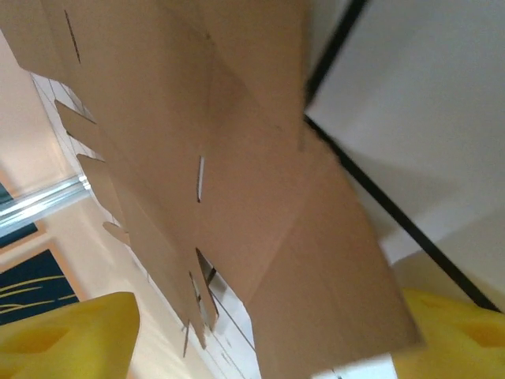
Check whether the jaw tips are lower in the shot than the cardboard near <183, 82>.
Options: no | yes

yes

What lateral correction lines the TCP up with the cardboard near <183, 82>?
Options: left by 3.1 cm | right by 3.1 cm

left by 3.1 cm

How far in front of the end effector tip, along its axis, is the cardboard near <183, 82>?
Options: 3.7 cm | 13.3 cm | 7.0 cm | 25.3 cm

7.0 cm

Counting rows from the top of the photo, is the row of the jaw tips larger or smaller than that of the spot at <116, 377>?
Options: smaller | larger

smaller

